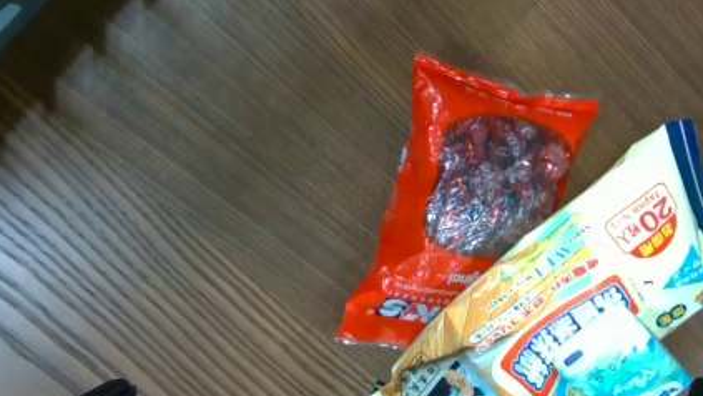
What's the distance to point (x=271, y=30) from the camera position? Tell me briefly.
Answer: Looks like 0.289 m.
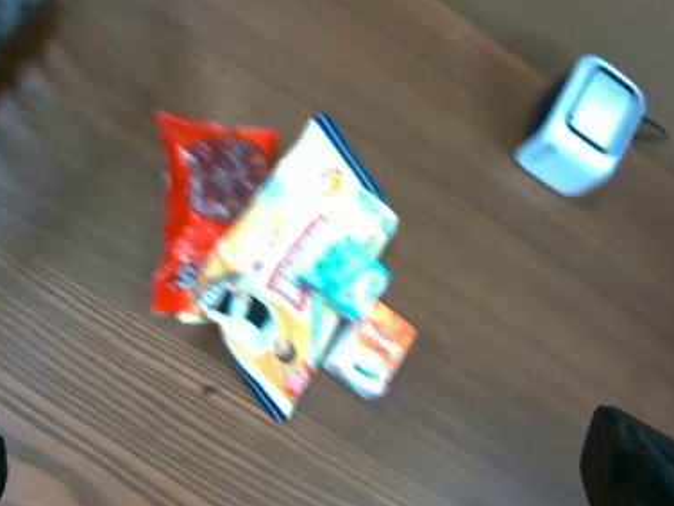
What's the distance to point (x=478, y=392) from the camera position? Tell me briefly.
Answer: Looks like 0.562 m.
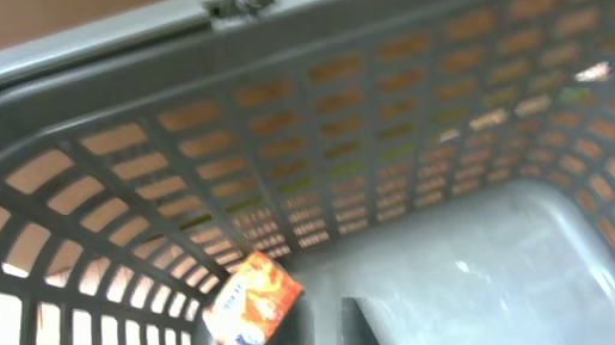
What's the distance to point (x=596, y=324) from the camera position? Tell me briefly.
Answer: Looks like 0.295 m.
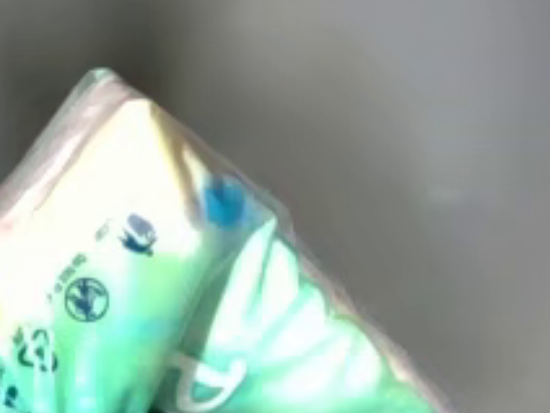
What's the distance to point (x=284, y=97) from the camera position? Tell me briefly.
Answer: Looks like 0.151 m.
